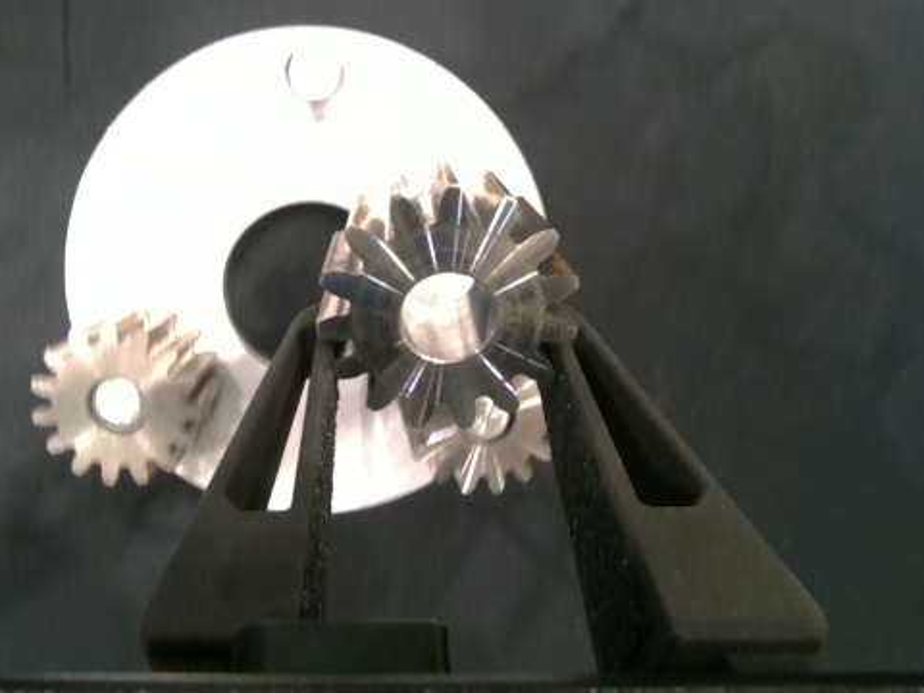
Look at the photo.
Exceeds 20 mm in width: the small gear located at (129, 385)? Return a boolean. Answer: True
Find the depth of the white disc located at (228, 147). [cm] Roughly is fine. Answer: About 17 cm
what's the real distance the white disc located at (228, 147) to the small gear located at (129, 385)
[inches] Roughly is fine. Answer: About 3 in
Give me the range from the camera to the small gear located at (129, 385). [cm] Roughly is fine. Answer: About 15 cm
